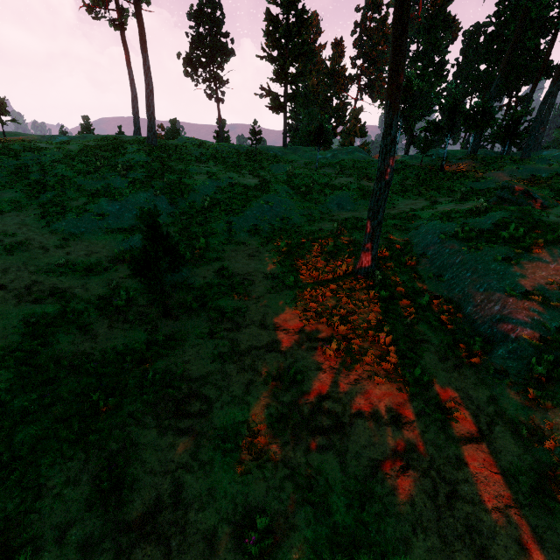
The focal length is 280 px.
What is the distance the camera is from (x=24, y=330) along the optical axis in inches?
317

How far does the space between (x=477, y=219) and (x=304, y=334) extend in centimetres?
976

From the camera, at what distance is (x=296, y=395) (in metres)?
6.96

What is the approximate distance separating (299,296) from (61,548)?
8.46 m

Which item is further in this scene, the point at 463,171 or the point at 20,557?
the point at 463,171

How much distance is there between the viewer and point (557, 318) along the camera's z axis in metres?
7.70

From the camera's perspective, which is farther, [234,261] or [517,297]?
[234,261]

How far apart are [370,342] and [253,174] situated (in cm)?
2094

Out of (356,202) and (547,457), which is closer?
(547,457)

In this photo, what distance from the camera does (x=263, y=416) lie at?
20.9 ft

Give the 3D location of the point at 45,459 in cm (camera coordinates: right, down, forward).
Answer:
(-435, 334, 520)

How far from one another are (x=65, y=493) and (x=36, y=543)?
0.66 m

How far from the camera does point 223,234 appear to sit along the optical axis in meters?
15.8

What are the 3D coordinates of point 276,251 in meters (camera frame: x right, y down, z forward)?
(-0.21, -1.48, 14.59)

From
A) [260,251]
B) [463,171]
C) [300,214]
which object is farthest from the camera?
[463,171]

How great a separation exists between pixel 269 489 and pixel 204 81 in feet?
183

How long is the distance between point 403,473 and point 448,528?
94 centimetres

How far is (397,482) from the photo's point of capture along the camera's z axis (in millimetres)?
5305

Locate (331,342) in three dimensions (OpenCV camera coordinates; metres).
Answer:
(1.59, 1.94, 8.70)

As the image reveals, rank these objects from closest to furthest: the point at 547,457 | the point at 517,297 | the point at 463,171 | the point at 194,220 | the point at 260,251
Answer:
the point at 547,457, the point at 517,297, the point at 260,251, the point at 194,220, the point at 463,171

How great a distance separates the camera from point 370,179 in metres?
26.7

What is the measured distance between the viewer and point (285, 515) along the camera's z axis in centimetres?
476

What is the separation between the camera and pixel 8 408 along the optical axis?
20.2 feet
